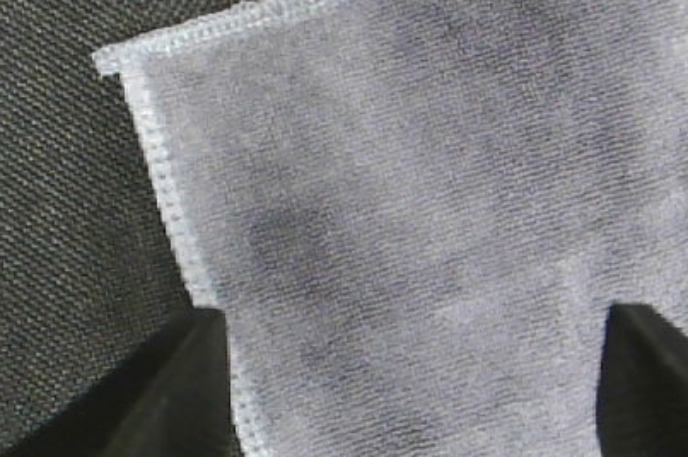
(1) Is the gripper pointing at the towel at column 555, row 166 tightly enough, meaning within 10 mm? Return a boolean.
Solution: false
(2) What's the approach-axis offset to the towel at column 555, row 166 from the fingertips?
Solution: Roughly 8.1 cm.
